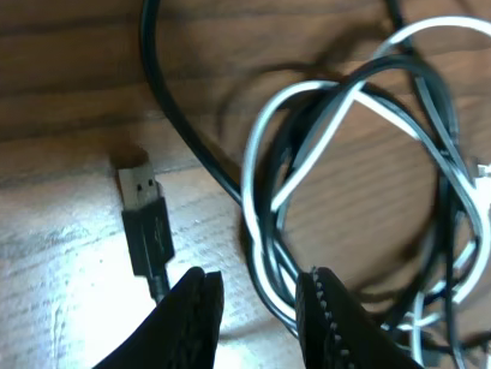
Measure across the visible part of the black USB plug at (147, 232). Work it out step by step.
Physical size ≈ 1.4 cm
Edge pixels: (126, 237), (169, 229)
Size in pixels = √((169 − 126)² + (237 − 229)²) = 44 px
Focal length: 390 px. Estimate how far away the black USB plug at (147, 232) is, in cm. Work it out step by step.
Depth = focal length × physical size / size in pixels = 390 × 1.4 / 44 = 12.4 cm
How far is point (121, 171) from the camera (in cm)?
12.2
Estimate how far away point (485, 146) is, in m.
0.19
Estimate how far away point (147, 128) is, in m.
0.12
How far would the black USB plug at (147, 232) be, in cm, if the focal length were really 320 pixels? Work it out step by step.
Depth = focal length × physical size / size in pixels = 320 × 1.4 / 44 = 10.2 cm
